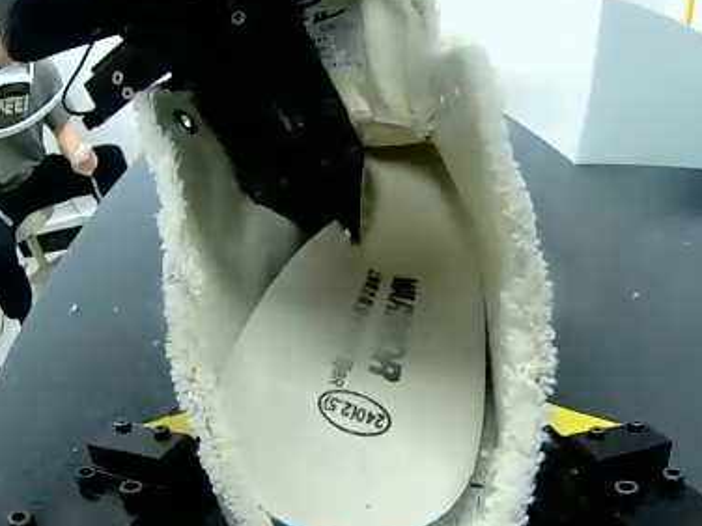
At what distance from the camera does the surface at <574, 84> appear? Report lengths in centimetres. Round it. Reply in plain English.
From the viewpoint of this photo, the surface at <574, 84> is 25 centimetres away.
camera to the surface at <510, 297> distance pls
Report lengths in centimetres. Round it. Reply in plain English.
The surface at <510, 297> lies at roughly 8 centimetres from the camera.
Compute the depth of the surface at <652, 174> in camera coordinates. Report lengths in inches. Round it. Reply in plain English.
The surface at <652, 174> appears at a camera distance of 10 inches.
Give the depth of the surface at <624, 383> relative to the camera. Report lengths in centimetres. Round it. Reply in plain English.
In this image, the depth of the surface at <624, 383> is roughly 12 centimetres.
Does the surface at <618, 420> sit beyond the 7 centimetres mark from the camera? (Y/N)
Y
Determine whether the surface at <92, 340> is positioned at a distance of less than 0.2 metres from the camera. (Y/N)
Y
